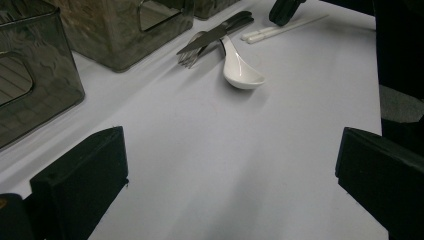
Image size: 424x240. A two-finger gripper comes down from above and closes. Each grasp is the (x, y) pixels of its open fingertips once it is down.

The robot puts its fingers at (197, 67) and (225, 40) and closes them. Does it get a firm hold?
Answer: No

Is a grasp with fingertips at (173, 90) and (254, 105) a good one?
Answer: No

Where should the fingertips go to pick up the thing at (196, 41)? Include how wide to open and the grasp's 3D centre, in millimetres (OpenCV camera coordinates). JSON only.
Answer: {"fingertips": [[180, 48], [244, 56]], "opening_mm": 81, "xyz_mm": [2, -85, 270]}

